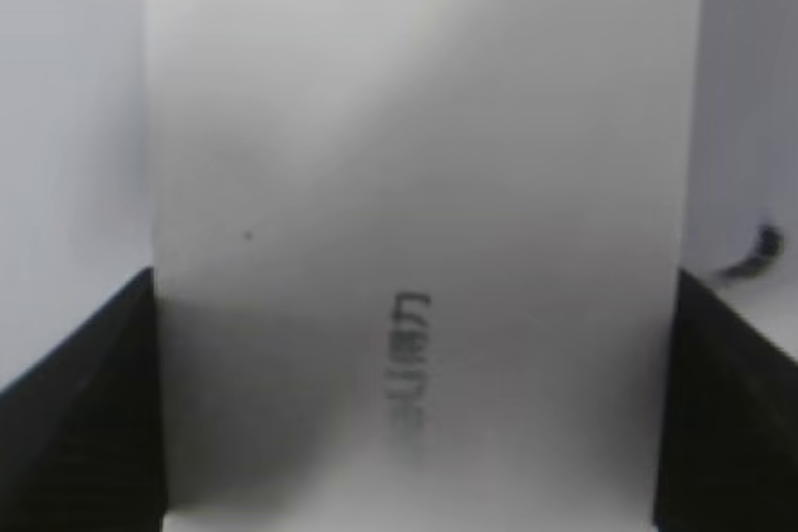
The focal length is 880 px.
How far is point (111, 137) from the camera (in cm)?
14.9
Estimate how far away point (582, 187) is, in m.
0.096
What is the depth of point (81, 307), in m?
0.158
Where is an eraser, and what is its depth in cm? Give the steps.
Location: (423, 190)
Edge pixels: (152, 192), (684, 192)
Size in the image = 684 - 152 = 532 px
Physical size ≈ 5.9 cm
Distance = focal length * physical size / size in the image = 880 * 5.9 / 532 = 9.8 cm
